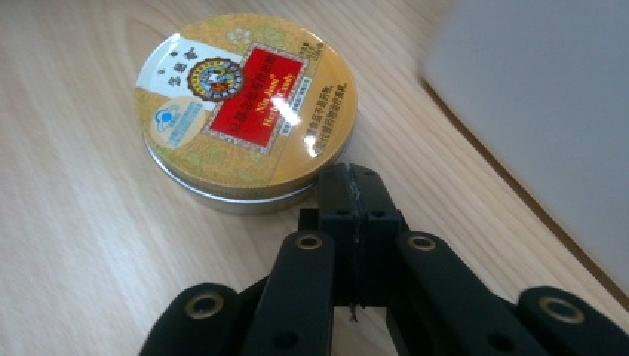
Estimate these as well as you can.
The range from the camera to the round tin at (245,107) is 100 millimetres.
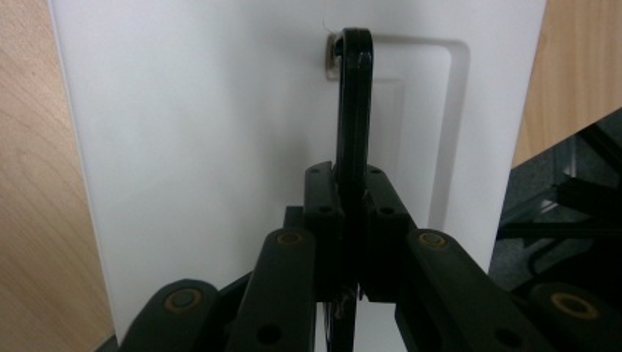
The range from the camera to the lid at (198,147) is 167 millimetres.
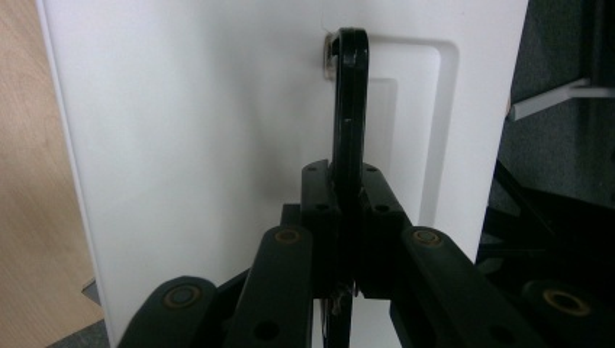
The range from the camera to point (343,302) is 86 millimetres.
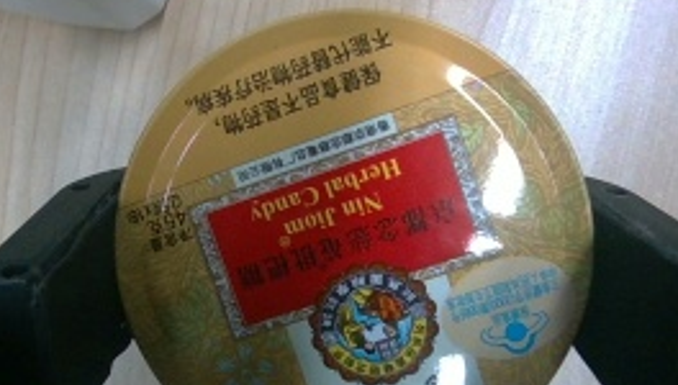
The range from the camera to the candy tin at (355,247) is 78 millimetres.
